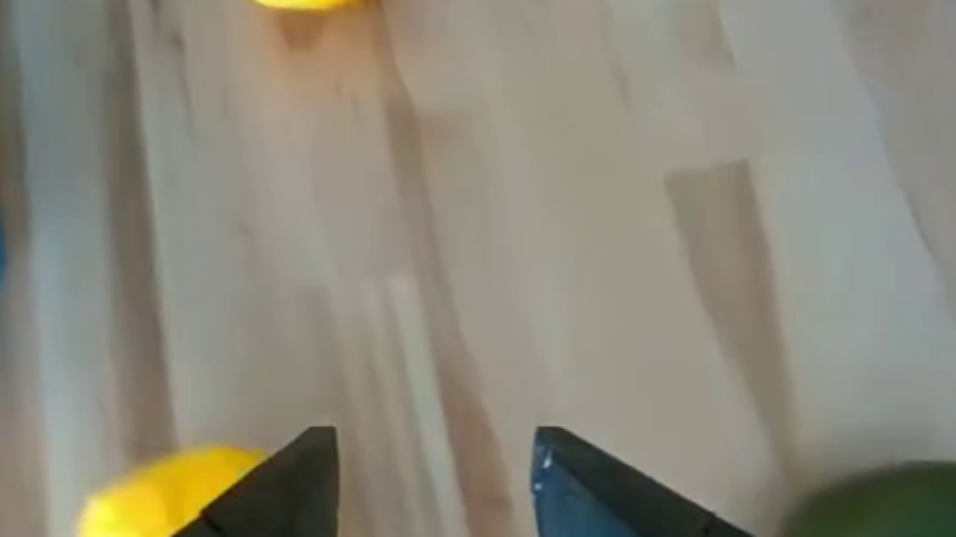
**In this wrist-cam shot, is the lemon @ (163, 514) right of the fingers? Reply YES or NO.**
NO.

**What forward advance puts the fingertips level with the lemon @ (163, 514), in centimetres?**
5.9

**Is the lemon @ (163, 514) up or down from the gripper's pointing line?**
down

